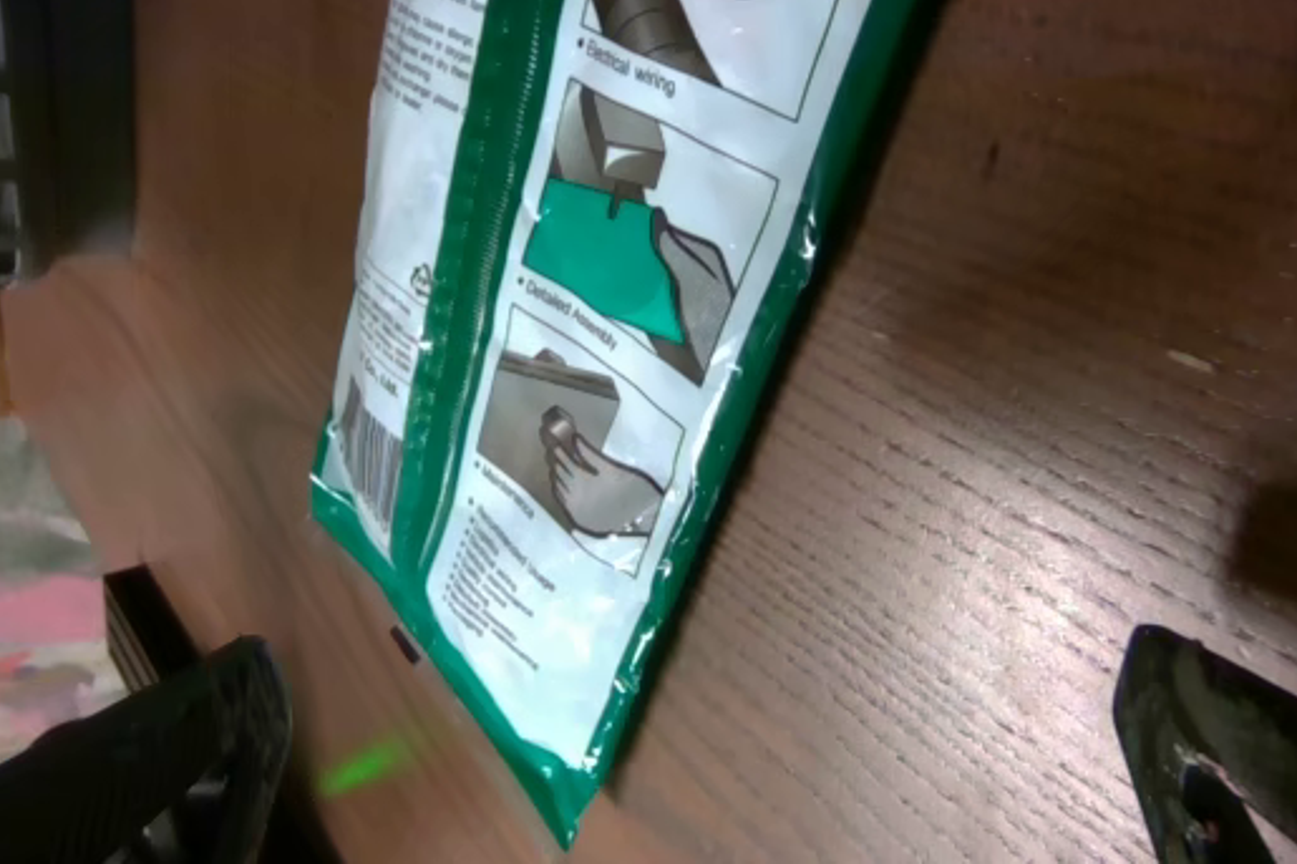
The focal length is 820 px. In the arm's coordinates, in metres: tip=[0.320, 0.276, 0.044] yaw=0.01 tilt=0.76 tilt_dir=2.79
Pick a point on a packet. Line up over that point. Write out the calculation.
Packet: at (608, 285)
Where the gripper would land: (911, 572)
Error right in the image ≈ -0.059 m
Error up in the image ≈ 0.046 m
Image right, in the arm's axes = (cos(yaw), sin(yaw)) = (cos(0.01), sin(0.01)) = (1.000, 0.010)
Image up, in the arm's axes = (-sin(yaw), cos(yaw)) = (-0.010, 1.000)
Move = error right × image right + error up × image up = -0.059 × (1.000, 0.010) + 0.046 × (-0.010, 1.000) = (-0.059, 0.045) m
Goal = tip + move = (0.320, 0.276) + (-0.059, 0.045) = (0.261, 0.321) m
Distance to move = √((-0.059)² + 0.045²) = 0.074 m
Lined up already (within 0.02 m)? 0.074 ≥ 0.02, so no
